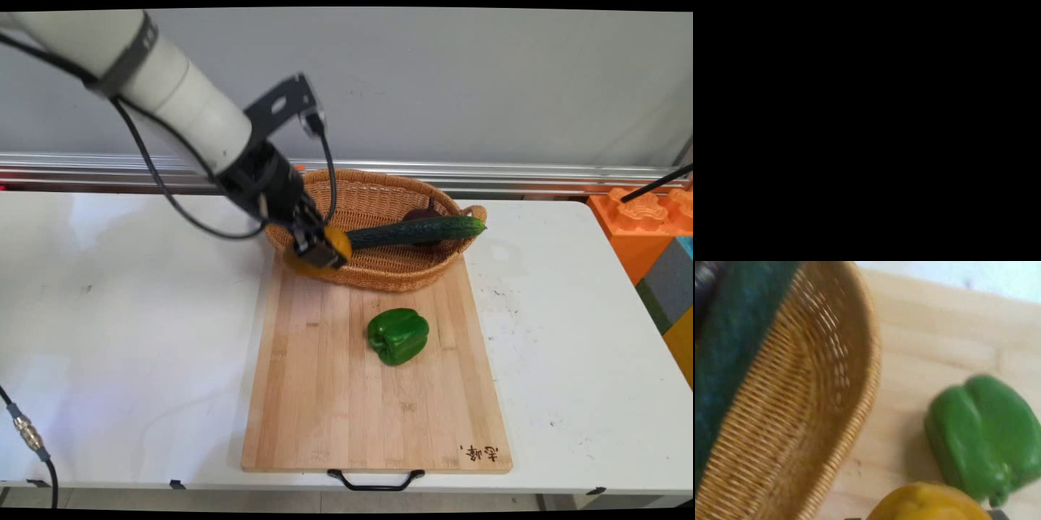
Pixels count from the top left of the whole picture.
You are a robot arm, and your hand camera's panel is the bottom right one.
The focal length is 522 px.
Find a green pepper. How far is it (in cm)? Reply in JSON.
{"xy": [987, 439], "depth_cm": 31.6}
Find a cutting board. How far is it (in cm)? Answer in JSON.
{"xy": [941, 345], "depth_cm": 40.2}
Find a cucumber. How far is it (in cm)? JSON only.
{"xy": [698, 430], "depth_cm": 32.6}
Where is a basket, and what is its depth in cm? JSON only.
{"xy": [802, 422], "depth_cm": 38.2}
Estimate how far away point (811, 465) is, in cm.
36.1
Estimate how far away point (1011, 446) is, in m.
0.313
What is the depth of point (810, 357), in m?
0.394
